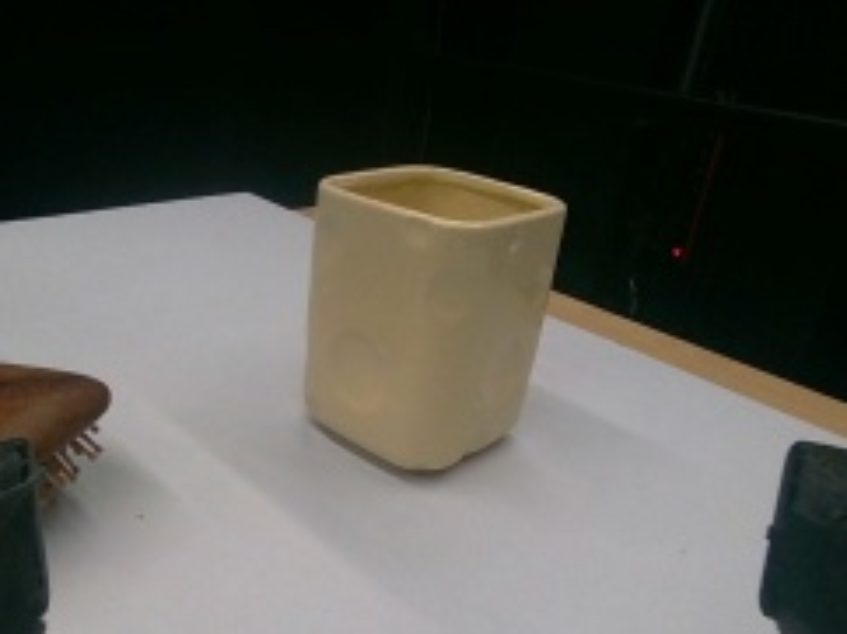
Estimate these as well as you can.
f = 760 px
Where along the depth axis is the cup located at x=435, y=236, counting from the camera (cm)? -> 26.4 cm
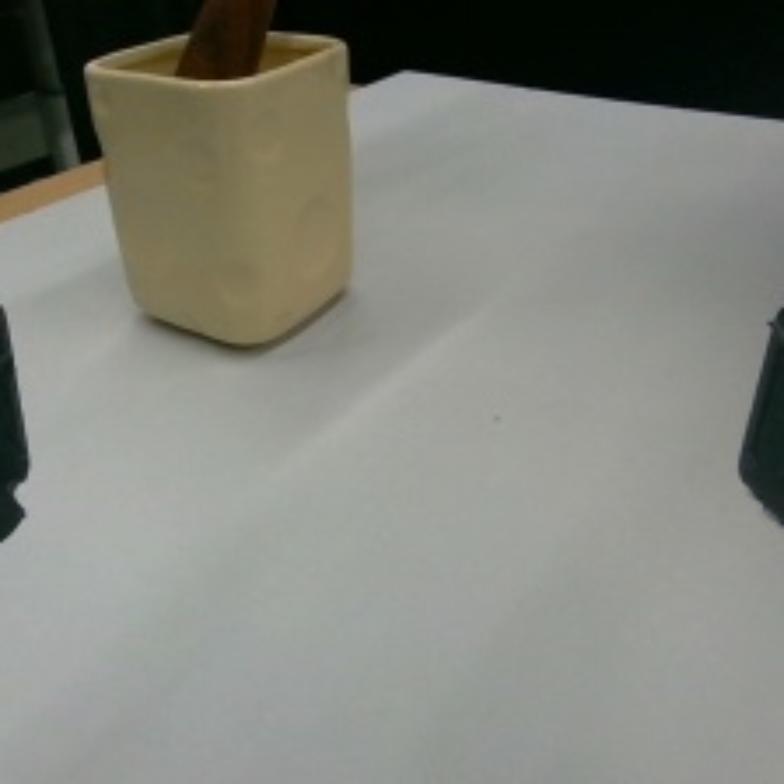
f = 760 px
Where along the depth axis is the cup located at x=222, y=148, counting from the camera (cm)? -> 26.2 cm
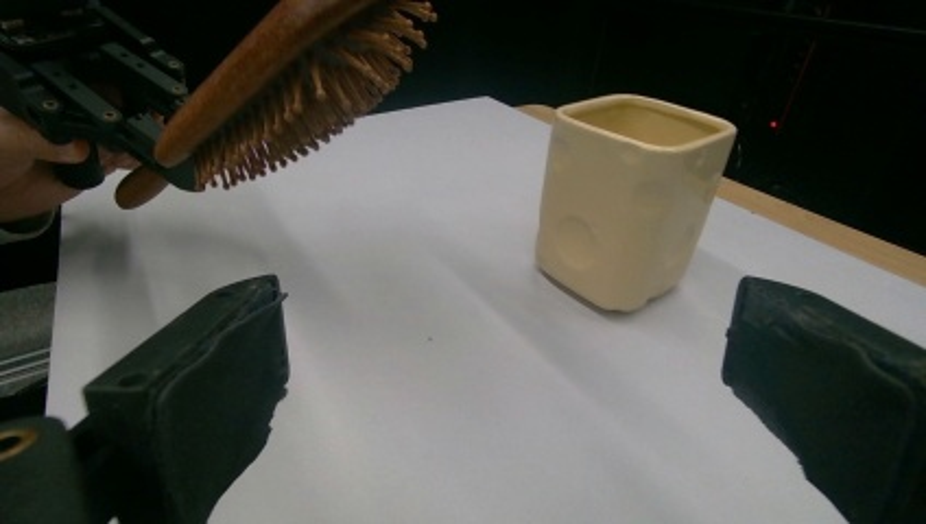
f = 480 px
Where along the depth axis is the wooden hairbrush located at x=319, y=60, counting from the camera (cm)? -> 16.0 cm
